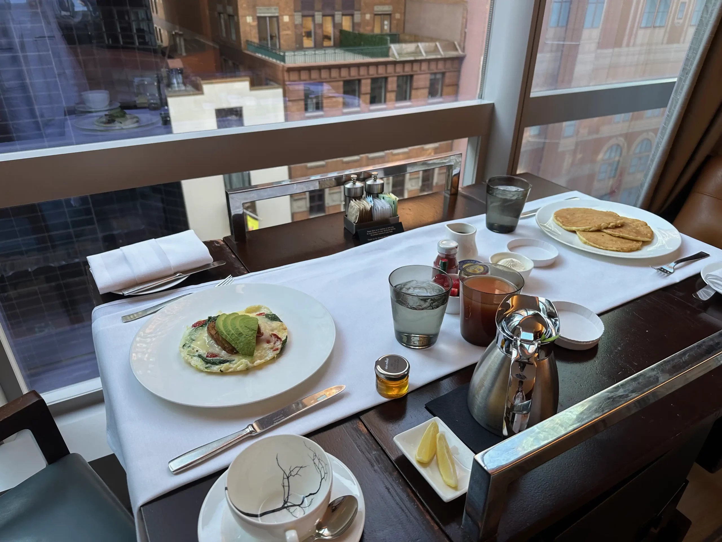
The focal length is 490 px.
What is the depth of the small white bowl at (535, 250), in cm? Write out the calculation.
Edge pixels: (512, 239), (551, 264)
Physical span ≈ 10.0 cm
Span in pixels = sqrt((551 - 512)^2 + (264 - 239)^2) = 46 px
Depth = focal length * physical span / span in pixels = 490 * 10.0 / 46 = 106.5 cm
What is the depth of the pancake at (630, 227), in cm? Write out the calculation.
Edge pixels: (601, 229), (652, 238)
Physical span ≈ 11.8 cm
Span in pixels = sqrt((652 - 601)^2 + (238 - 229)^2) = 52 px
Depth = focal length * physical span / span in pixels = 490 * 11.8 / 52 = 111.2 cm
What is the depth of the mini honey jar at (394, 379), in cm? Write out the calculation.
Edge pixels: (391, 354), (391, 399)
Physical span ≈ 6.2 cm
Span in pixels = 399 - 354 = 45 px
Depth = focal length * physical span / span in pixels = 490 * 6.2 / 45 = 67.5 cm
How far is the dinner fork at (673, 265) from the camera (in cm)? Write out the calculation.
Edge pixels: (658, 271), (709, 254)
Physical span ≈ 10.9 cm
Span in pixels = sqrt((709 - 658)^2 + (271 - 254)^2) = 54 px
Depth = focal length * physical span / span in pixels = 490 * 10.9 / 54 = 98.9 cm
